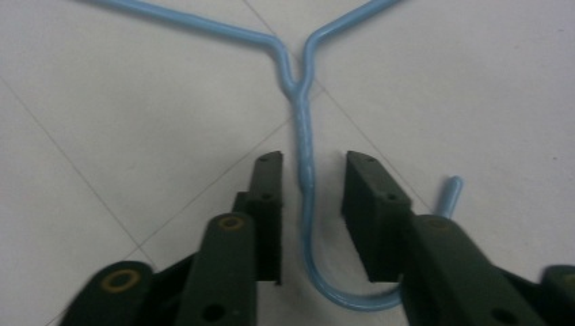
Give me the depth of point (528, 188).
A) 49mm
B) 73mm
C) 160mm
D) 108mm
D
Give me the depth of point (61, 133).
A) 113mm
B) 56mm
A
Give me the depth of point (15, 112).
A) 160mm
B) 114mm
B
Give me the depth of point (60, 276).
A) 59mm
B) 111mm
B
Give me the depth of point (412, 311).
A) 91mm
B) 63mm
B
